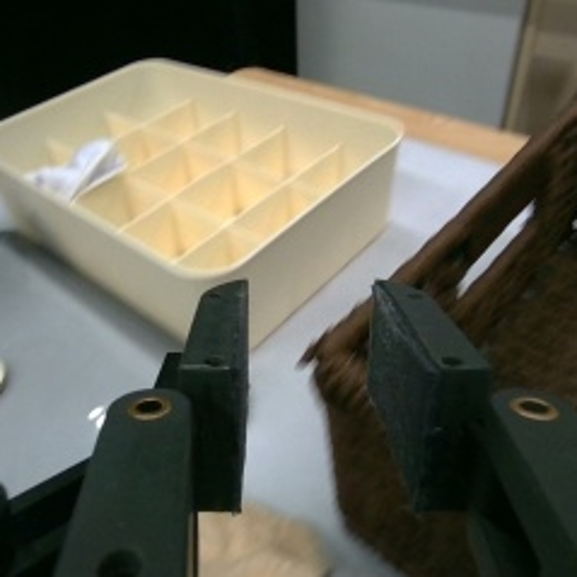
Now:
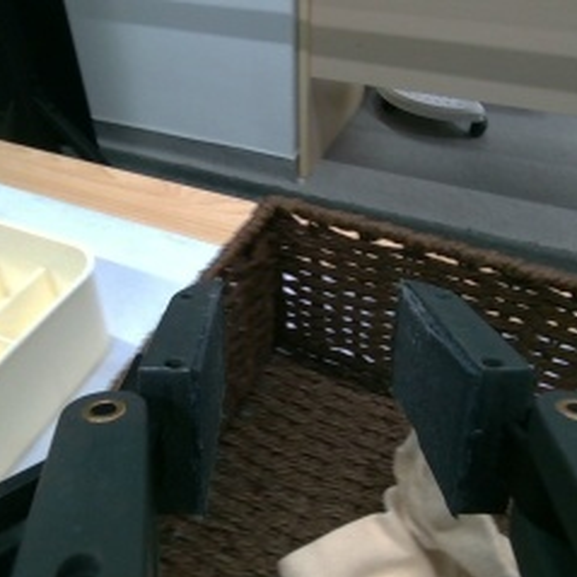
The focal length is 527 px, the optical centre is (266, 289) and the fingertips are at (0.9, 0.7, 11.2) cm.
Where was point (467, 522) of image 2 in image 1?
out of view
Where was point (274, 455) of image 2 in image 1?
[564, 330]
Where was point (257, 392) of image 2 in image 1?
[540, 277]
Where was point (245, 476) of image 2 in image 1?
[534, 342]
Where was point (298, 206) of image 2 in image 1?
out of view
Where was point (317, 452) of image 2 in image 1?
out of view
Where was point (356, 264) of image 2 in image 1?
out of view
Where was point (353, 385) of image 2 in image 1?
out of view
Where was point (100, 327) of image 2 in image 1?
[386, 205]
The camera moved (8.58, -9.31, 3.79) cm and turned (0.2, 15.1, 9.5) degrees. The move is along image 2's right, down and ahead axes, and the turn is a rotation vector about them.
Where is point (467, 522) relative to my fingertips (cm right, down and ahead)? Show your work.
Same point in image 1: out of view, so can't triangulate
Estimated depth ≈ 21.1 cm
Right of the camera ≈ 8.1 cm
Down from the camera ≈ 9.5 cm
From the fingertips = (right, down, depth) - fingertips = (8.1, 9.5, 21.1) - (0.9, 0.7, 11.2) = (7.2, 8.8, 9.9) cm
Between the fingers? no
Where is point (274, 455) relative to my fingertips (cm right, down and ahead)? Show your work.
Same point in image 1: (564, 330)
Lens distortion: small
Without the rotation = (564, 330) rotated by (-0.2, -15.1, -9.5) degrees = (404, 294)
Parallax in y = 294 - 455 = -161 px
Pixels from centre = 294 - 289 = 5 px
Depth = (focal length · move down - pixels from centre · move ahead) / parallax = (527 · (-9.31) - 5 · 3.79) / (-161) = (-4906.37 - 18.95) / (-161) = -4925.32 / (-161) = 30.6 cm
Right of the camera = (x - centre x) · depth / focal length = (274 - 266) · 30.6 / 527 = 0.5 cm
Down from the camera = (y - centre y) · depth / focal length = (455 - 289) · 30.6 / 527 = 9.6 cm
From the fingertips = (right, down, depth) - fingertips = (0.5, 9.6, 30.6) - (0.9, 0.7, 11.2) = (-0.4, 8.9, 19.4) cm
Between the fingers? no
